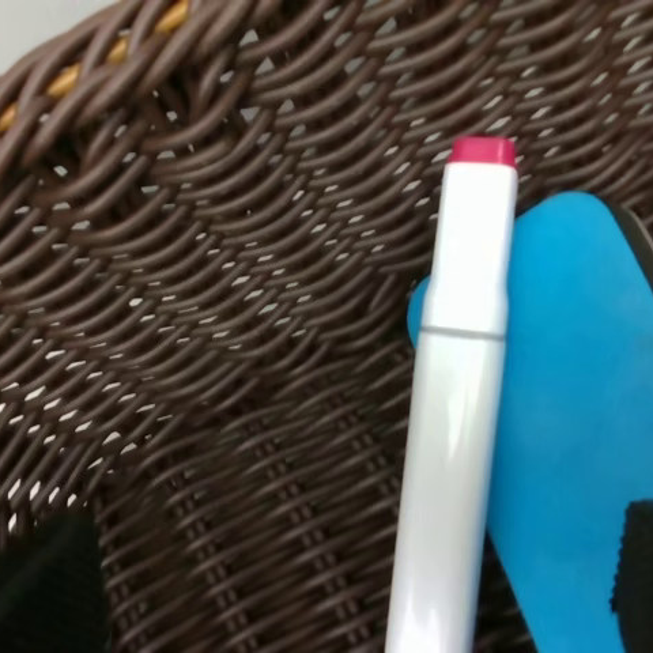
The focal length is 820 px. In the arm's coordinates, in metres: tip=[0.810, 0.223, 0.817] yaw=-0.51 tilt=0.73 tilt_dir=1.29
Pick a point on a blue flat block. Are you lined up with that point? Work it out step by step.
Blue flat block: pixel (588, 410)
Going straight down, the gripper lands at: (386, 540)
Error right in the picture ≈ 0.037 m
Error up in the picture ≈ 0.022 m
Picture right, in the arm's axes = (cos(yaw), sin(yaw)) = (cos(-0.51), sin(-0.51)) = (0.873, -0.488)
Picture up, in the arm's axes = (-sin(yaw), cos(yaw)) = (0.488, 0.873)
Move = error right × picture right + error up × picture up = 0.037 × (0.873, -0.488) + 0.022 × (0.488, 0.873) = (0.043, 0.001) m
New position = tip + move = (0.810, 0.223) + (0.043, 0.001) = (0.853, 0.224) m
Length of the move = √(0.043² + 0.001²) = 0.043 m
Lined up (within 0.02 m)? 0.043 ≥ 0.02, so no
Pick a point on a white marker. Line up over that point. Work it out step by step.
White marker: pixel (459, 410)
Going straight down, the gripper lands at: (386, 540)
Error right in the picture ≈ 0.015 m
Error up in the picture ≈ 0.022 m
Picture right, in the arm's axes = (cos(yaw), sin(yaw)) = (cos(-0.51), sin(-0.51)) = (0.873, -0.488)
Picture up, in the arm's axes = (-sin(yaw), cos(yaw)) = (0.488, 0.873)
Move = error right × picture right + error up × picture up = 0.015 × (0.873, -0.488) + 0.022 × (0.488, 0.873) = (0.024, 0.012) m
New position = tip + move = (0.810, 0.223) + (0.024, 0.012) = (0.834, 0.235) m
Length of the move = √(0.024² + 0.012²) = 0.027 m
Already lined up (within 0.02 m)? 0.027 ≥ 0.02, so no
